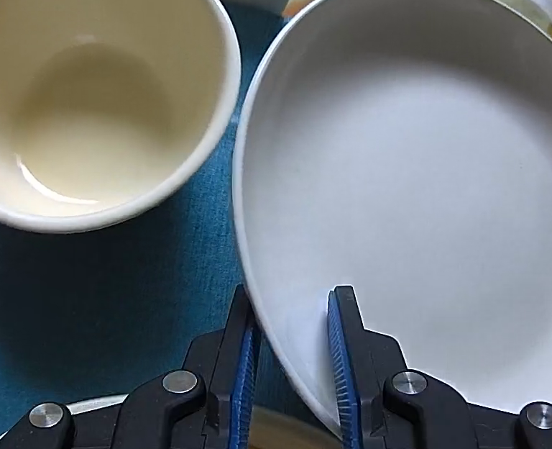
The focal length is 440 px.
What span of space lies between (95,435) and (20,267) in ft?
0.388

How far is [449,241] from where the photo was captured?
14.5 cm

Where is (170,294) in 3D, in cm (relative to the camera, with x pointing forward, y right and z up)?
(17.7, -4.3, -2.9)

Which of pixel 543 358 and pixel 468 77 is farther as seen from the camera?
pixel 468 77

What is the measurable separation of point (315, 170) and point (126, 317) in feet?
0.319

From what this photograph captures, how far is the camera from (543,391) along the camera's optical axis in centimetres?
13.1

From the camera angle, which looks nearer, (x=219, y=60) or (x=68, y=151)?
(x=219, y=60)

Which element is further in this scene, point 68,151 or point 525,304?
point 68,151

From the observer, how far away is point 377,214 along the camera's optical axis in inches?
5.51

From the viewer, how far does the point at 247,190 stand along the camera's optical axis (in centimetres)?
11.4

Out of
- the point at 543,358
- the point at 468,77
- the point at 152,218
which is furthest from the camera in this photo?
the point at 152,218

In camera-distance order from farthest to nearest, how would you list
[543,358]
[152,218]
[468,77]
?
[152,218], [468,77], [543,358]

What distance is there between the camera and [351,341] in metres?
0.096

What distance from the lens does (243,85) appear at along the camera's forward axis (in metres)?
0.202

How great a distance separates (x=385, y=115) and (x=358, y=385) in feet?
0.321

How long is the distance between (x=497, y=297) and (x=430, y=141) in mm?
62

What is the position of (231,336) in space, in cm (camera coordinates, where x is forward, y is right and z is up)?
(9.6, -1.0, -2.5)

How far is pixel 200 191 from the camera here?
190mm

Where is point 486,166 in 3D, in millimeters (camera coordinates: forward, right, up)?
(155, 81, 21)

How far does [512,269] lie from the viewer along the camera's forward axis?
0.484ft

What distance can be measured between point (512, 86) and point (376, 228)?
0.301 ft

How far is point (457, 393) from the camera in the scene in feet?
0.245

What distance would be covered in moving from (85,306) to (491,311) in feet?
0.507
